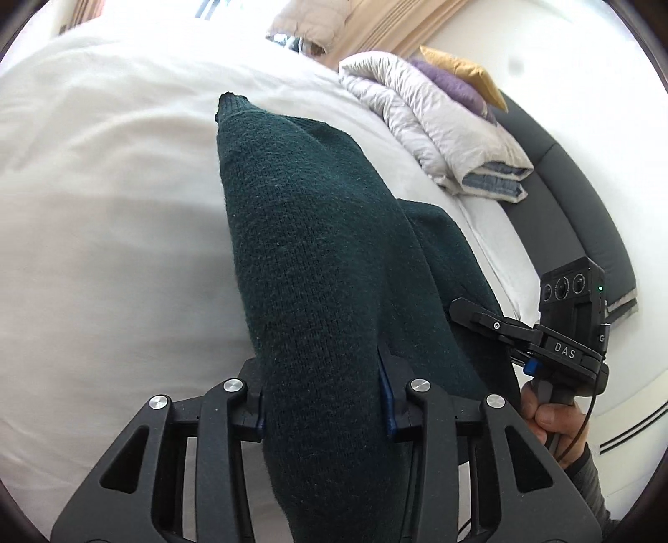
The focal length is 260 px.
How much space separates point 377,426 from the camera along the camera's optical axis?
7.4 centimetres

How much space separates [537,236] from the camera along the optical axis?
975 mm

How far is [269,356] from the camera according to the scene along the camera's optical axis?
0.085 metres

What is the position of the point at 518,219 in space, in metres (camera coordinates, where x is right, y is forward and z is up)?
(1.020, 1.076, 0.267)

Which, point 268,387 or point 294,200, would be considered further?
point 294,200

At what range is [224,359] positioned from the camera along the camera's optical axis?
16.4cm

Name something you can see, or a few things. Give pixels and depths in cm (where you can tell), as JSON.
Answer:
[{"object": "dark headboard", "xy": [576, 209]}, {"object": "dark green sweater", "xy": [317, 251], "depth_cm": 10.1}, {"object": "folded quilt", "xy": [439, 134], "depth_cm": 80.8}, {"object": "wide white bed", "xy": [105, 209]}]

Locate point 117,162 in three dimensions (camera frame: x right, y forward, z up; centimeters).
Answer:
(-23.3, 19.6, 12.0)

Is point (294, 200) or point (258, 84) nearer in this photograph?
point (294, 200)

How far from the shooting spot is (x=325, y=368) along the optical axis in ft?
0.263

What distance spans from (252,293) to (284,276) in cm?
1.4

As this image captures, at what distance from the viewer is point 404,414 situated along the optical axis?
7.0 cm

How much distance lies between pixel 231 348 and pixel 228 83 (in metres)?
0.541

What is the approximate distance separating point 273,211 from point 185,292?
12.1 cm

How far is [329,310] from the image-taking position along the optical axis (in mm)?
90

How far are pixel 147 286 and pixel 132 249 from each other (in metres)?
0.040

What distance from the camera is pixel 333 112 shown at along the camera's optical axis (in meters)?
0.674

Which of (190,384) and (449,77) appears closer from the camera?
(190,384)
